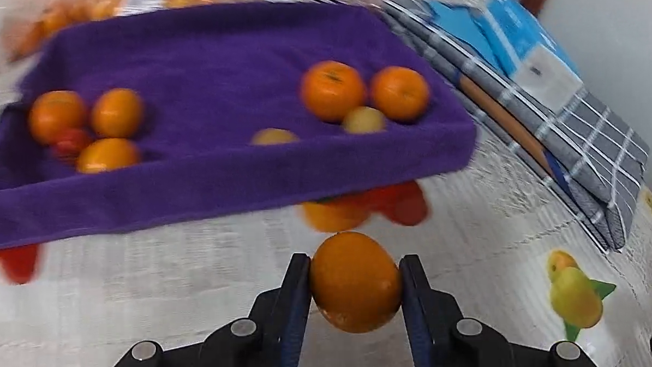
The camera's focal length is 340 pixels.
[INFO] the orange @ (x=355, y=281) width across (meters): 0.03
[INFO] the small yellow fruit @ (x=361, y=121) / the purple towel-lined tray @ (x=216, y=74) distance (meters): 0.13
